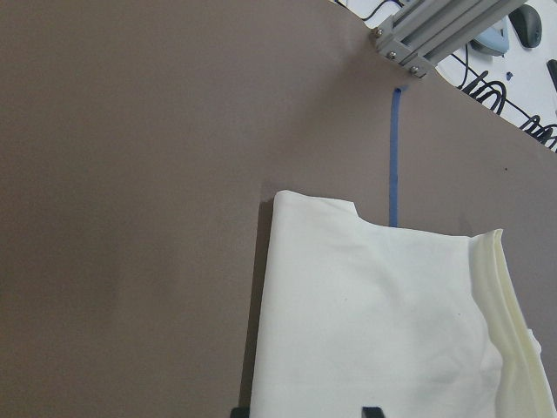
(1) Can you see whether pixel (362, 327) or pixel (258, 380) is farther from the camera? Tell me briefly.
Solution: Comparing pixel (258, 380) and pixel (362, 327), the more distant object is pixel (362, 327).
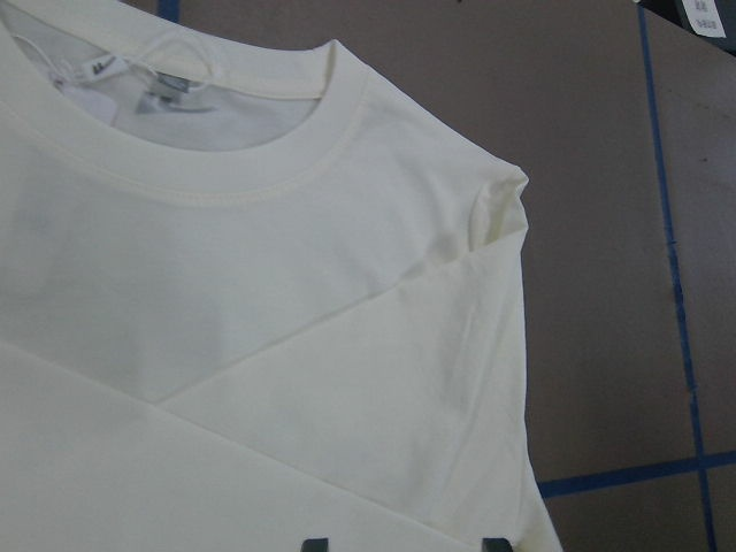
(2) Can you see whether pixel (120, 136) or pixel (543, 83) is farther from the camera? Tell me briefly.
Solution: Comparing pixel (543, 83) and pixel (120, 136), the more distant object is pixel (543, 83).
